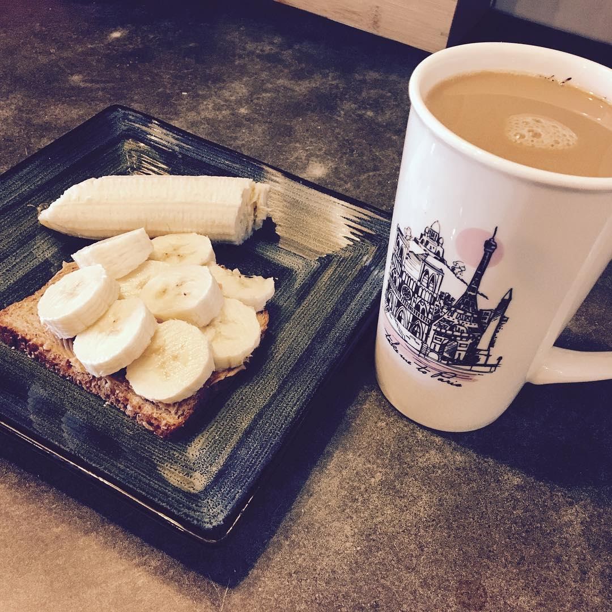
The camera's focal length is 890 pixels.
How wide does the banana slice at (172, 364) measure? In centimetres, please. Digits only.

3

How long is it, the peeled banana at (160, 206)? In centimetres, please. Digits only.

9

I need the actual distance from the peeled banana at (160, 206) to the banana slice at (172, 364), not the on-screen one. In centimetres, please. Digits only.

8

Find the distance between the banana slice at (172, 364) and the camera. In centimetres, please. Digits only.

31

